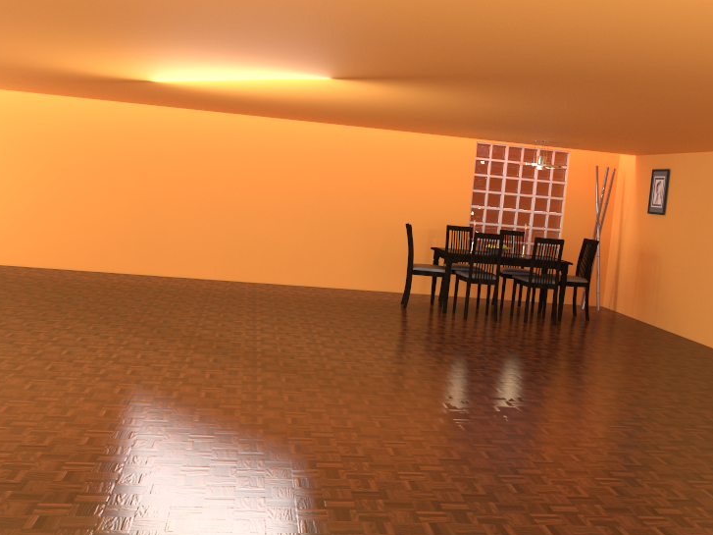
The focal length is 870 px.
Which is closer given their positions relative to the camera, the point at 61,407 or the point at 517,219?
the point at 61,407

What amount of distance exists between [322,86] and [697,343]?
4.31 meters

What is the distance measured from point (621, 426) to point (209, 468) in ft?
7.34

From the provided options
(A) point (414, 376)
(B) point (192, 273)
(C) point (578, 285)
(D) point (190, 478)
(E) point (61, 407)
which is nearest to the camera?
(D) point (190, 478)

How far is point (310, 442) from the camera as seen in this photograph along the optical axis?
3.81 metres

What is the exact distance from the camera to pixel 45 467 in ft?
10.7

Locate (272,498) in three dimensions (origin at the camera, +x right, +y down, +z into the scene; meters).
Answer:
(-0.30, 0.82, 3.11)

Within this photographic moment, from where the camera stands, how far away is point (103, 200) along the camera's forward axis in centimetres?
906

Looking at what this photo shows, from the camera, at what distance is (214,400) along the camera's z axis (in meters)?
4.39

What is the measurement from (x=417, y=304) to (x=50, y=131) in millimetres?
4064

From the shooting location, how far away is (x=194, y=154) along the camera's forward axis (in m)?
9.11

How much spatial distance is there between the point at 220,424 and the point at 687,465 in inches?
83.6

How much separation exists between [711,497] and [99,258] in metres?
7.05

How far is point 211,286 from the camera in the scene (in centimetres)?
875

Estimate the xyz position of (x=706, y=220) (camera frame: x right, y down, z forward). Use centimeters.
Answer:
(315, -42, 765)

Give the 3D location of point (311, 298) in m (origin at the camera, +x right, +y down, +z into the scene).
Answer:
(-0.43, 0.30, 8.42)

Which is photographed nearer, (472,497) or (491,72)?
(472,497)

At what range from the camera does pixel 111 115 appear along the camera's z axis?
898cm

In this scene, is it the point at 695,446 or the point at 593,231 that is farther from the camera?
the point at 593,231

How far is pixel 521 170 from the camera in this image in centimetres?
955

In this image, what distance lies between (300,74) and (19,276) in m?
4.57

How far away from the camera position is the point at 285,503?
3075 mm

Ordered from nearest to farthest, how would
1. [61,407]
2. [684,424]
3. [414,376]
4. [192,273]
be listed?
1. [61,407]
2. [684,424]
3. [414,376]
4. [192,273]
